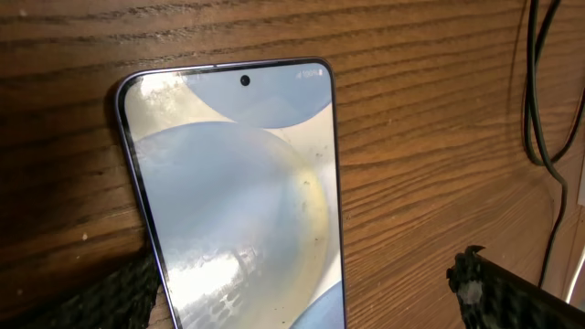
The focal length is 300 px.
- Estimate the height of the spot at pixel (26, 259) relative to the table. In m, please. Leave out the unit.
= 0.000
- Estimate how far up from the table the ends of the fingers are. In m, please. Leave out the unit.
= 0.028
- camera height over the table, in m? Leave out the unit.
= 0.098
